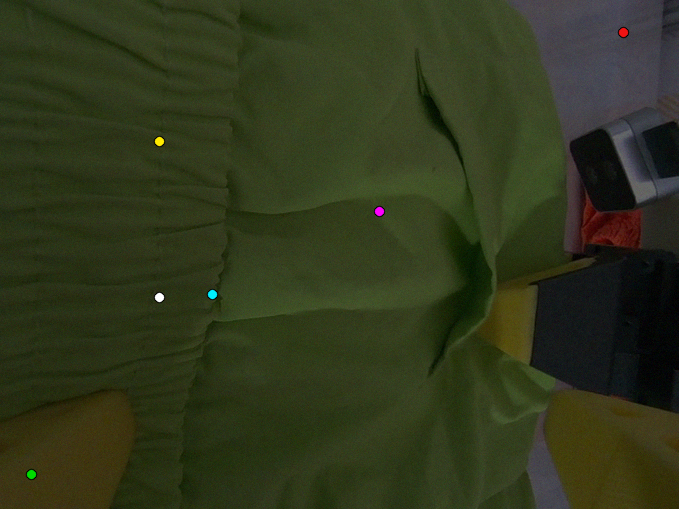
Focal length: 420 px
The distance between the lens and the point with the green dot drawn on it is 2.6 inches.
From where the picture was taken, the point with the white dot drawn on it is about 3.8 inches away.
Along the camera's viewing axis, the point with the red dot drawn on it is 17.9 inches out.
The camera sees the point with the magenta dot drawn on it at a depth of 5.7 inches.
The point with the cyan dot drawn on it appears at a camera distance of 4.1 inches.
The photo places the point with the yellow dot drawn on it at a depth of 3.6 inches.
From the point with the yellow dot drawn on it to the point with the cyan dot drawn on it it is 1.5 inches.
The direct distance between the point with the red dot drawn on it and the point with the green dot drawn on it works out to 23.8 inches.
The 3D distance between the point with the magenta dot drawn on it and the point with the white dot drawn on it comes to 3.1 inches.
